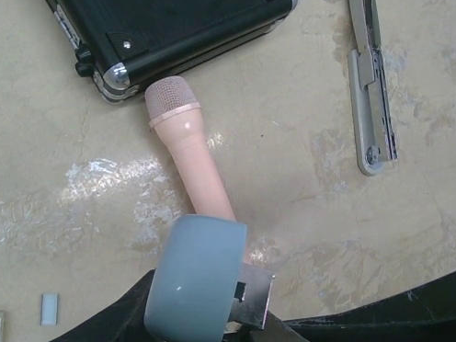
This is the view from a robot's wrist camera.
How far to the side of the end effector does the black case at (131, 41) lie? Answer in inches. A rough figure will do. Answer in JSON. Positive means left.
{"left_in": 2}
